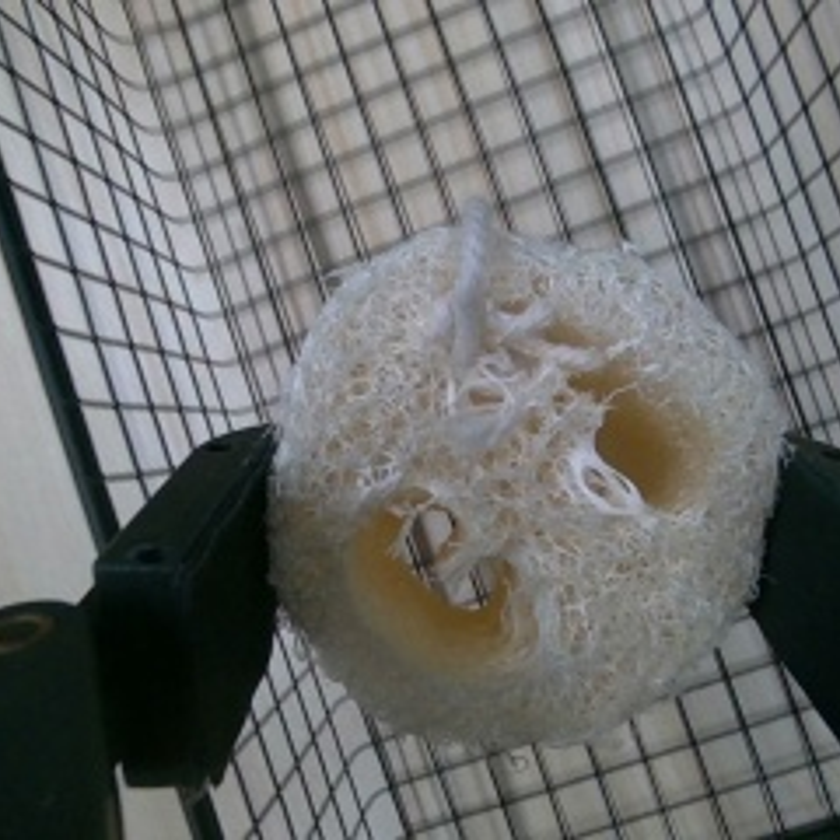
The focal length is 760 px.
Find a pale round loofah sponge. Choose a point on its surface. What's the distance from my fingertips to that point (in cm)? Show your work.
Where the fingertips would meet: pixel (500, 464), depth ≈ 11.2 cm
Pale round loofah sponge: pixel (537, 421), depth ≈ 8.2 cm
Ahead = object depth − fingertip depth = 8.2 − 11.2 = -3.0 cm
Right of the fingertips ≈ 0.2 cm
Down from the fingertips ≈ -0.6 cm
Straight-line distance = √(ahead² + right² + down²) = √((-3.0)² + 0.2² + (-0.6)²) = 3.1 cm
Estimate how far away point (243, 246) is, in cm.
20.1
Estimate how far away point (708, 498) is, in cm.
8.4
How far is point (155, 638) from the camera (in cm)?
6.7
